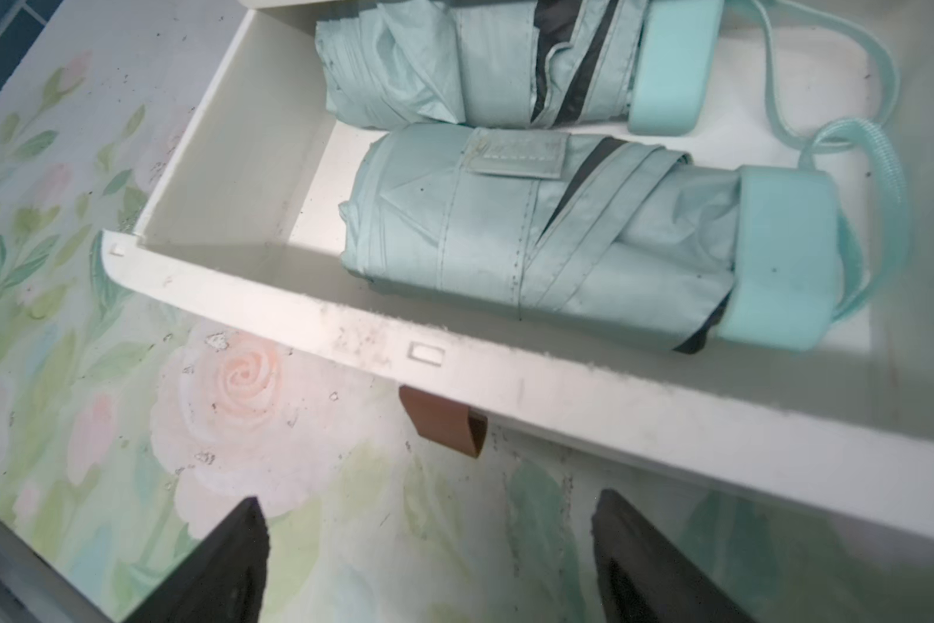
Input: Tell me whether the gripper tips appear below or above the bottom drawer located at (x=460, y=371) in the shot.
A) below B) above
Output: A
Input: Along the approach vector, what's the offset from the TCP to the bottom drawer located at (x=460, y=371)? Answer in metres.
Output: 0.009 metres
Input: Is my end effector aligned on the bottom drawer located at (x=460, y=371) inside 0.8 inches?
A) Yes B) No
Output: B
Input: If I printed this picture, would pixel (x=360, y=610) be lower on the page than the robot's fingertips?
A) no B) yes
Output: B
